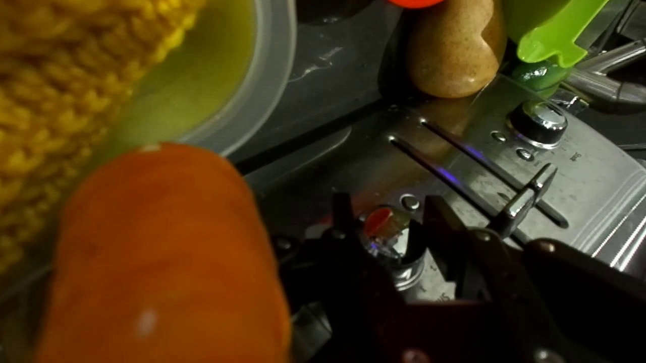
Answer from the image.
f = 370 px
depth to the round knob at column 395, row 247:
6.3 inches.
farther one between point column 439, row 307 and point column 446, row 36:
Point column 446, row 36.
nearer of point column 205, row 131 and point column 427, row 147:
Point column 205, row 131.
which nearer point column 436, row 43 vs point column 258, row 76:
Point column 258, row 76.
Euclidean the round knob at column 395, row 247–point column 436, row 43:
5.5 inches.
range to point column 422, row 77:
9.6 inches.
